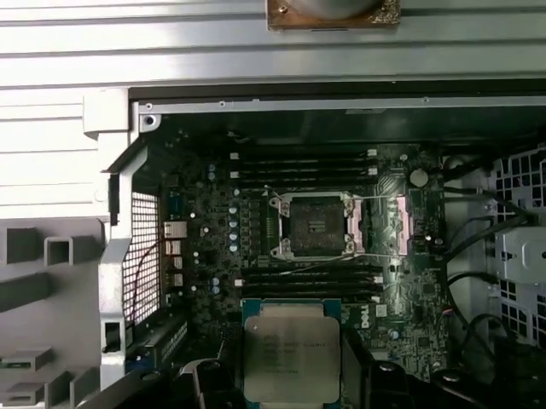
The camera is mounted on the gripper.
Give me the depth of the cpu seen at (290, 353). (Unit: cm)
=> 14.9cm.
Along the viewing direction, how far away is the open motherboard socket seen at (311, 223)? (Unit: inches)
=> 14.6in.
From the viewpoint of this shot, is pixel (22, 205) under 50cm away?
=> Yep.
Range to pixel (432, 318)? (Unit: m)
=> 0.370m.
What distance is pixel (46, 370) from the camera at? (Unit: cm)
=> 38.1cm.
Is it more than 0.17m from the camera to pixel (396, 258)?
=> Yep.
